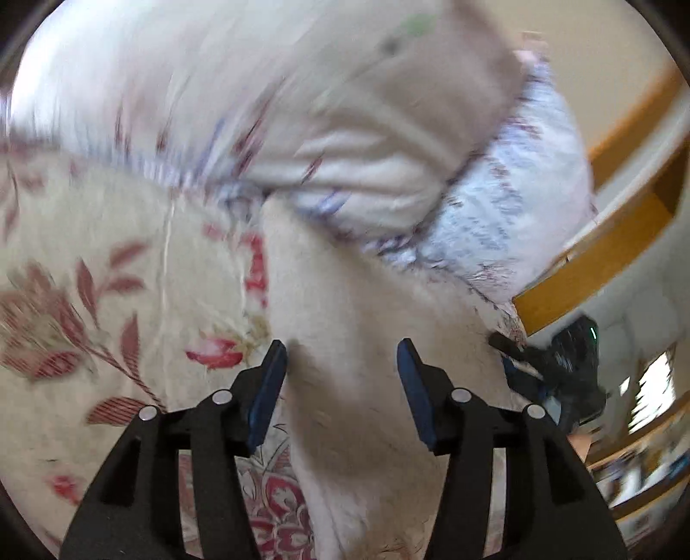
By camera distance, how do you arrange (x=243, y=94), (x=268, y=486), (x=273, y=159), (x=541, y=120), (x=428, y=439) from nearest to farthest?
1. (x=428, y=439)
2. (x=268, y=486)
3. (x=243, y=94)
4. (x=273, y=159)
5. (x=541, y=120)

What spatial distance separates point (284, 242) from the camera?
191 mm

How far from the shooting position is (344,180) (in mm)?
218

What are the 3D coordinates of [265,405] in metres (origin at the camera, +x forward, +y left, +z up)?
(0.081, 0.027, -0.042)

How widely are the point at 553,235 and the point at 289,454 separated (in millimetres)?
546

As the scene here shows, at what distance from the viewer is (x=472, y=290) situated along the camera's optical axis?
48.2 centimetres

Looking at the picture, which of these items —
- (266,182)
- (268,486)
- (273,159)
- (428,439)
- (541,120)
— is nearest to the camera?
(428,439)

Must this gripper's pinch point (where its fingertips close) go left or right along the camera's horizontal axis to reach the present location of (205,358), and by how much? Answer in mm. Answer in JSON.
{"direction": "left", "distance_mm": 79}

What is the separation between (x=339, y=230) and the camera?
0.809ft

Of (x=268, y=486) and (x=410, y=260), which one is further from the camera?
(x=410, y=260)

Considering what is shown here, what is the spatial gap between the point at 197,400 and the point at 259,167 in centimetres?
16.9

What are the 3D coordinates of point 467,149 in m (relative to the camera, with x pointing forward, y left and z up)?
(0.267, -0.151, 0.160)

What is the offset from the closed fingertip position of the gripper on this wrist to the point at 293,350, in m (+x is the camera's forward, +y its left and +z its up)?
(0.015, 0.028, -0.005)

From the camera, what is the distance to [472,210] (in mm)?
334

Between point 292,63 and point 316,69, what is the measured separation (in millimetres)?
17

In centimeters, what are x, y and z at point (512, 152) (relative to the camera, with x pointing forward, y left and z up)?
(28.3, -23.7, 18.2)

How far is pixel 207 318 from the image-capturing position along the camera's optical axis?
0.146 metres

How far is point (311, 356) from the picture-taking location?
148mm

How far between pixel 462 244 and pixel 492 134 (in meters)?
0.171

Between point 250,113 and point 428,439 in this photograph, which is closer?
point 428,439

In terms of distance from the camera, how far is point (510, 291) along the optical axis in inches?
19.23

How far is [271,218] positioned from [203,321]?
0.102 meters

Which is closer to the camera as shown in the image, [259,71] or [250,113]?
[259,71]

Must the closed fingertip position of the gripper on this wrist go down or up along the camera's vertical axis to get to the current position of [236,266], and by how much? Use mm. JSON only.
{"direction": "up", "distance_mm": 45}

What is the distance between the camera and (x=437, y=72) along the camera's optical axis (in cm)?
15.5

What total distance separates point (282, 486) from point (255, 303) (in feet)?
0.392

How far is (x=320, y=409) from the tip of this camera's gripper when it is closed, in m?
0.038
